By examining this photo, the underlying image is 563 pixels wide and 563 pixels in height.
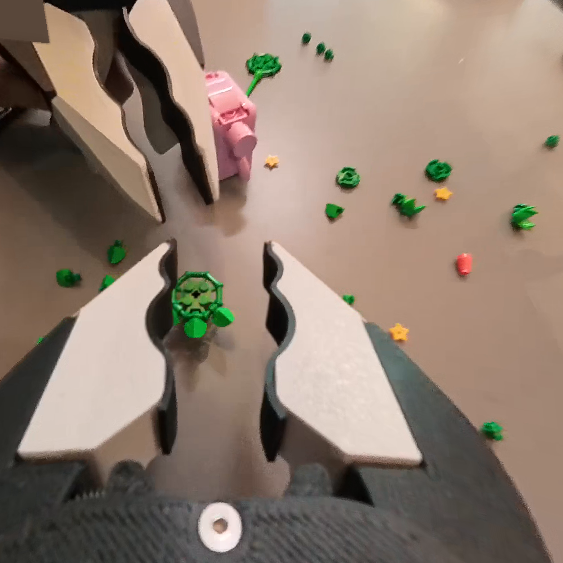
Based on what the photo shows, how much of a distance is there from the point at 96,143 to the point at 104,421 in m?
0.122

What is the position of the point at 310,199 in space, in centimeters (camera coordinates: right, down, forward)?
(1.6, -5.5, 24.9)

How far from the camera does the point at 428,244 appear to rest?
24.3 centimetres

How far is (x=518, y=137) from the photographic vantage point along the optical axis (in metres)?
0.300

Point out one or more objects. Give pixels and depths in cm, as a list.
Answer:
- pink lego block (231, 125): 20.9 cm

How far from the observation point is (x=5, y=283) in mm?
189

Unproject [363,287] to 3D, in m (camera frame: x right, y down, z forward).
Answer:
(0.044, 0.003, 0.223)

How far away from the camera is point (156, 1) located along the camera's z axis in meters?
0.162

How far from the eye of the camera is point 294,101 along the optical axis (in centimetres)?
29.4

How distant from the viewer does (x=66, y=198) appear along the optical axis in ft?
0.730

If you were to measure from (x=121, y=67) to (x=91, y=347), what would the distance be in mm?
193

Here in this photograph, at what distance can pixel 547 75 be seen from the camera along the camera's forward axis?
0.342 m

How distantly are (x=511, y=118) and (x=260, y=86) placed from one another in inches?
7.70

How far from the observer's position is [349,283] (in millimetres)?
223

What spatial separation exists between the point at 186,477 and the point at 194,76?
18.7cm
